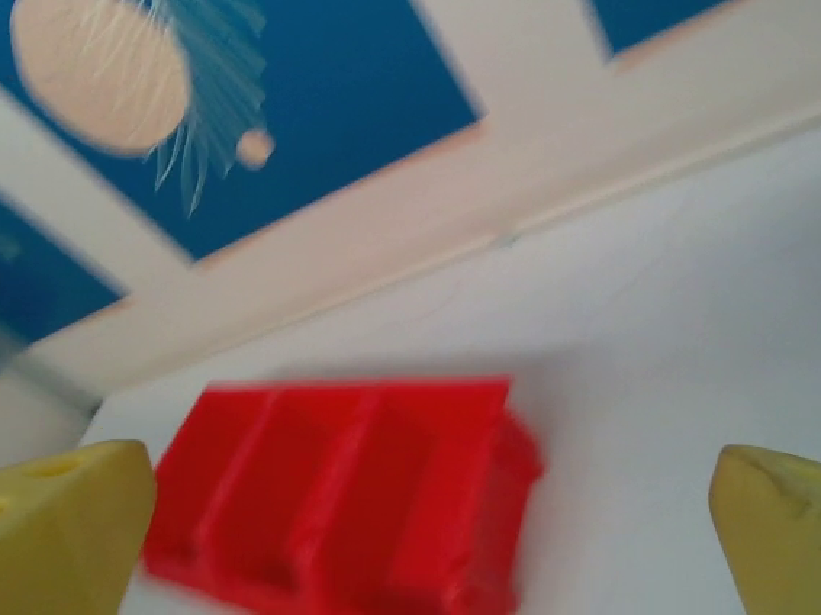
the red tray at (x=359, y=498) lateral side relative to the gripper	left
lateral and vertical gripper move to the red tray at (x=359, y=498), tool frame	52 mm to the left; 262 mm down
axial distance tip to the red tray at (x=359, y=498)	223 mm
